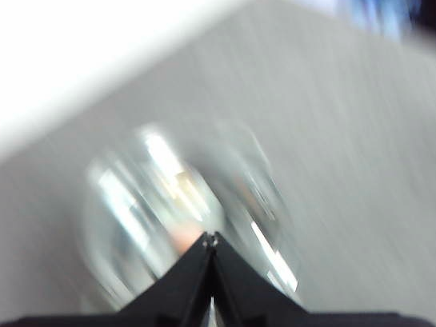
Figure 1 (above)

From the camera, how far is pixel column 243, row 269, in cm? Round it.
10
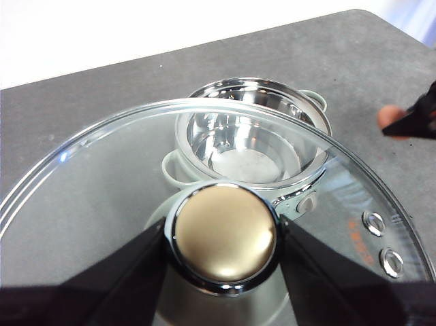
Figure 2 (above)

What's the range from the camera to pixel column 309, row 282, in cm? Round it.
9
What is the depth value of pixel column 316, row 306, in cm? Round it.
9
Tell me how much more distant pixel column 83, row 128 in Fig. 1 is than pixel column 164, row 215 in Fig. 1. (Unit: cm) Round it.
14
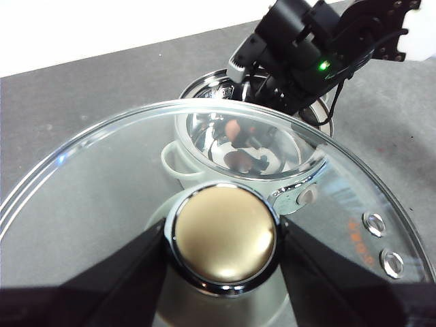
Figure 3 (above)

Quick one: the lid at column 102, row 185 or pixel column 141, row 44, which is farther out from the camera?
pixel column 141, row 44
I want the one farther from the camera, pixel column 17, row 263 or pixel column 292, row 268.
pixel column 17, row 263
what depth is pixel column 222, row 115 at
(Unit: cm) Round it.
22
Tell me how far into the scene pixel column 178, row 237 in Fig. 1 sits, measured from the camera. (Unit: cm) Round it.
51
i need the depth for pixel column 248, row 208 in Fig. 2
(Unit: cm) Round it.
11
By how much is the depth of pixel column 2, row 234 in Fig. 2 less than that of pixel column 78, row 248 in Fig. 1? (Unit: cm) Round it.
39
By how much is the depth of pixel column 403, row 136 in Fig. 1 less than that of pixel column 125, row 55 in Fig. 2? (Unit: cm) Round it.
15
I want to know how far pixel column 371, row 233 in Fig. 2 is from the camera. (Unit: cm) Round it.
19
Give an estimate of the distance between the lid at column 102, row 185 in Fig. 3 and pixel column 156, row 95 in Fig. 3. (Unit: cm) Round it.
27
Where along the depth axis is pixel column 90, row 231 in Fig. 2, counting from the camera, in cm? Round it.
48
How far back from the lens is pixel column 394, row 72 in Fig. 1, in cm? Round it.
74
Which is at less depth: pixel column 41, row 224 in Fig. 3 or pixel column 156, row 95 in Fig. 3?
pixel column 41, row 224 in Fig. 3
